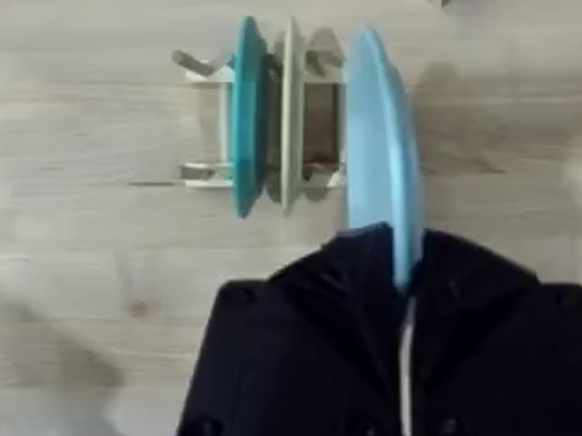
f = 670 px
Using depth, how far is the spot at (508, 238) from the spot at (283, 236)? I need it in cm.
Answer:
About 15.1cm
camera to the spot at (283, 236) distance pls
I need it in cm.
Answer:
About 45.7cm
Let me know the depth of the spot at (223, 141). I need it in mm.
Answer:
About 456mm
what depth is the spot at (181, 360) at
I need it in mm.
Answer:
About 473mm
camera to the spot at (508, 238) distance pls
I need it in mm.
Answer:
About 433mm
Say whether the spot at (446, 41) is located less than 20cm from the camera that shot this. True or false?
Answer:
False
